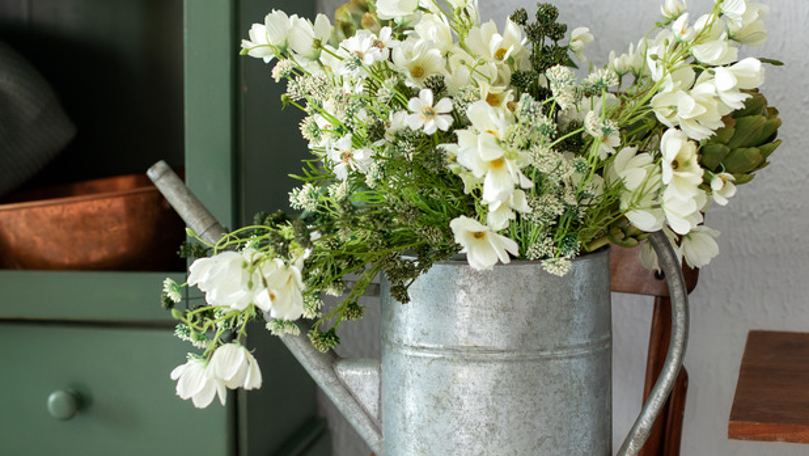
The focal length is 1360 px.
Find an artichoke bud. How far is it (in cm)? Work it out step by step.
Pixel: (742, 140)
Opposite edges: (716, 172), (770, 108)
Apparent span = √((770 − 716)² + (172 − 108)²) = 84 px
Real span ≈ 7.2 cm
Distance = focal length × real span / apparent span = 1360 × 7.2 / 84 = 116.6 cm
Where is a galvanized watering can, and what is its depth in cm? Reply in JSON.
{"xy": [490, 402], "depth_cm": 119.4}
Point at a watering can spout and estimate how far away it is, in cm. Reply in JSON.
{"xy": [318, 366], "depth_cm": 130.6}
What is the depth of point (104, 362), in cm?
156.8
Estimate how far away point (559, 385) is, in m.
1.205
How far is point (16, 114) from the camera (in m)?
1.643
